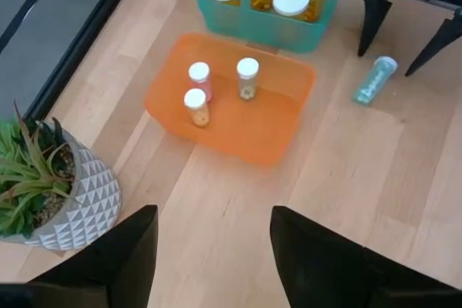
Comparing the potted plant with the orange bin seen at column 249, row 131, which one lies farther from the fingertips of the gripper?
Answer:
the orange bin
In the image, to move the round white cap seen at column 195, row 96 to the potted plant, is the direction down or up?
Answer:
down
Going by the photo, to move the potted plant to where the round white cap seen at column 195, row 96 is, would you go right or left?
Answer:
right
